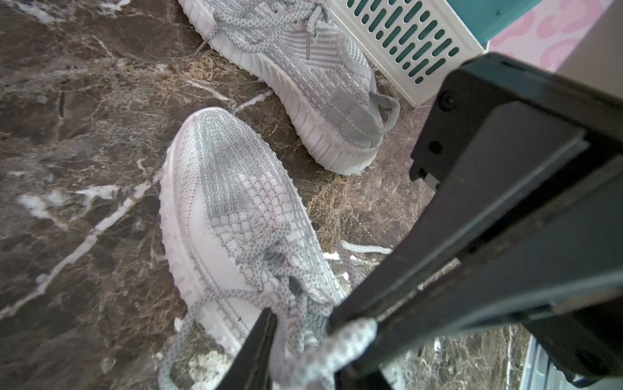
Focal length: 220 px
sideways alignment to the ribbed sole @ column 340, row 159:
right by 3 cm
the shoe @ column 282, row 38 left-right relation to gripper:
left
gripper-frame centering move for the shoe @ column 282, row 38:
left by 2 cm, then up by 11 cm
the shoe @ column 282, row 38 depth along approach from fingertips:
13 cm
